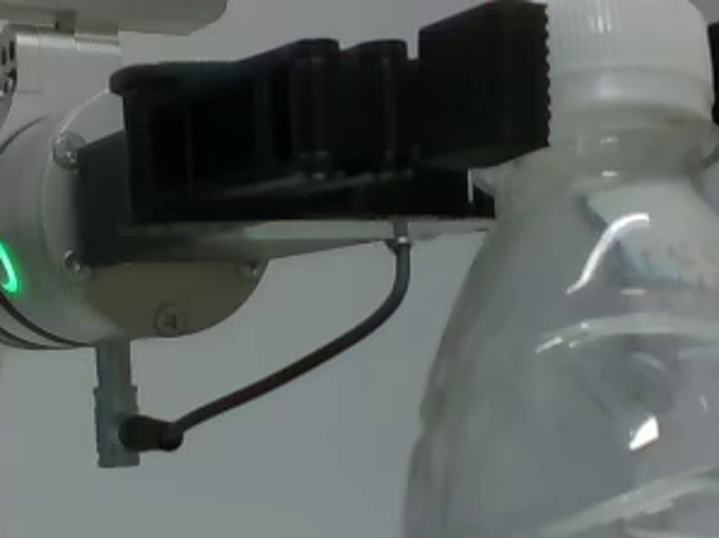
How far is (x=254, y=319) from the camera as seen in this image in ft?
2.71

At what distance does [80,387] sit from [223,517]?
113mm

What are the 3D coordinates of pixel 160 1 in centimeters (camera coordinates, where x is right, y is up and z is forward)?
(-4.5, 6.1, 33.9)

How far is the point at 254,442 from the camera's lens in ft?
2.73

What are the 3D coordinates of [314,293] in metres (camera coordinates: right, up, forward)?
(-0.026, -0.014, 0.839)

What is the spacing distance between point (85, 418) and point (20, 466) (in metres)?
0.04

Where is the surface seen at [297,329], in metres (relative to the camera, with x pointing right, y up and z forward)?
(-0.035, -0.034, 0.837)

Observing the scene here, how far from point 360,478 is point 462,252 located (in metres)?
0.15

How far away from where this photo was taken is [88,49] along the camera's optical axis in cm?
33.7

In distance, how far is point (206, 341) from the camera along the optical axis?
81.8cm

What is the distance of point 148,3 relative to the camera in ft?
1.11

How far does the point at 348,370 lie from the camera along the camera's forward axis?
849 mm

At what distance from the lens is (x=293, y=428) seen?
83.9 centimetres

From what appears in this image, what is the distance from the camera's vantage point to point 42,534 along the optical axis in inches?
31.23

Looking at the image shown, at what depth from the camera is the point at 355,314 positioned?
0.85m
